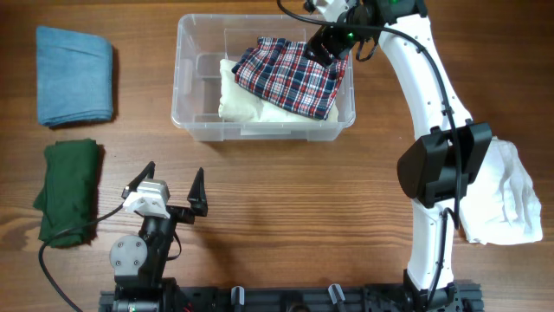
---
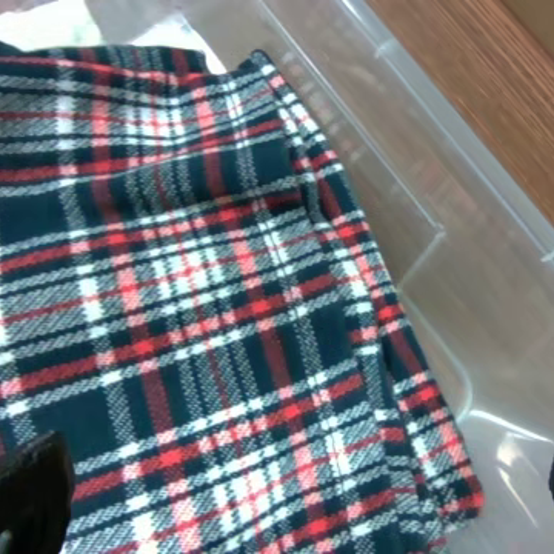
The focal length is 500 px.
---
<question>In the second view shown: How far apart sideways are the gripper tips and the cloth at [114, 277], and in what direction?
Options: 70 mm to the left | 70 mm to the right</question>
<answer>70 mm to the left</answer>
